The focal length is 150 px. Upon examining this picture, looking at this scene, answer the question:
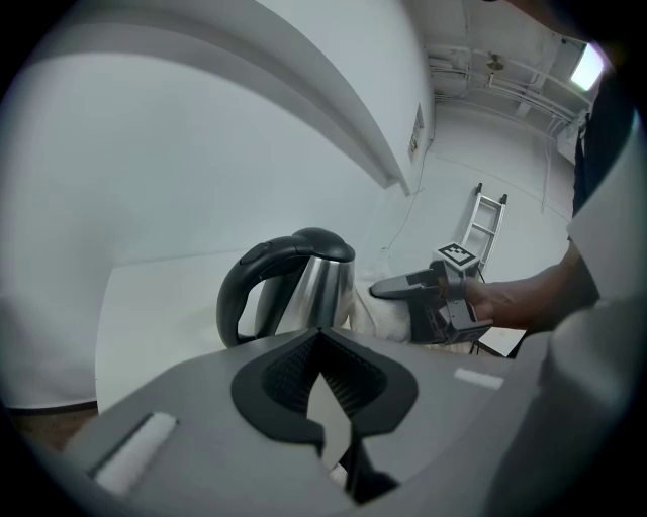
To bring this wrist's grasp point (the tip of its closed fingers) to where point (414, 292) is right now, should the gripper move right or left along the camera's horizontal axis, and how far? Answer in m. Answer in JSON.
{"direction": "right", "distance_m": 0.131}

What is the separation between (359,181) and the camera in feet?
3.128

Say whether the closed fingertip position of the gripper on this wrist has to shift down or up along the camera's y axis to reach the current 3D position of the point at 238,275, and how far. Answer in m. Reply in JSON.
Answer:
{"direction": "up", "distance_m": 0.037}

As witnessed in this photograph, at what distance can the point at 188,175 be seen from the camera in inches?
11.97

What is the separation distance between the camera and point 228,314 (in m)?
0.136

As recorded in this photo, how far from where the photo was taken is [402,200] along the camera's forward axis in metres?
1.687

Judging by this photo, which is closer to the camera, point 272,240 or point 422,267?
point 272,240

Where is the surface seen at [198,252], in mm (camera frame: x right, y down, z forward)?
(-405, -15, 423)

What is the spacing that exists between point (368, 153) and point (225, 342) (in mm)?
1165

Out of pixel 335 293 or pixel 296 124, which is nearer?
pixel 335 293

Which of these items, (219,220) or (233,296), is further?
(219,220)

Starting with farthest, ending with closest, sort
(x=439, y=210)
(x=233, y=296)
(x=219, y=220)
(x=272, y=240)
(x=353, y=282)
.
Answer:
(x=439, y=210)
(x=219, y=220)
(x=353, y=282)
(x=272, y=240)
(x=233, y=296)

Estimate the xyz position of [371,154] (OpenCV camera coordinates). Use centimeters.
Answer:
(34.5, -71.3, 91.3)

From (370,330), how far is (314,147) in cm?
69.8

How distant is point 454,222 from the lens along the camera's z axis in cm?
149.1

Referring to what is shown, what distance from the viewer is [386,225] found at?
1682 mm

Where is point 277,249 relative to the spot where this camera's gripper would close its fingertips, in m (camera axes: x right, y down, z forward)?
(-0.051, -0.061, 0.034)

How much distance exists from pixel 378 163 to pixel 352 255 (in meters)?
1.193

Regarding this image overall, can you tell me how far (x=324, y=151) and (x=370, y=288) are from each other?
667 millimetres

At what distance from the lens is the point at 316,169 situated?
25.30 inches

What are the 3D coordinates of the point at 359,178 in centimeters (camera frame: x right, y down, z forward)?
(25.2, -53.4, 94.0)

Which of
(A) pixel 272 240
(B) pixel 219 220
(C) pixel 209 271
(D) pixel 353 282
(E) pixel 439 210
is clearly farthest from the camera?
(E) pixel 439 210

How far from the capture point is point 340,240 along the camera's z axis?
193 millimetres

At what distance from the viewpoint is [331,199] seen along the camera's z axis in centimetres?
82.1

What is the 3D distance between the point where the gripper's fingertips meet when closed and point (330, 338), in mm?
17

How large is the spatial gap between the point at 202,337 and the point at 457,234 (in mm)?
2305

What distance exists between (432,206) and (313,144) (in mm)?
1749
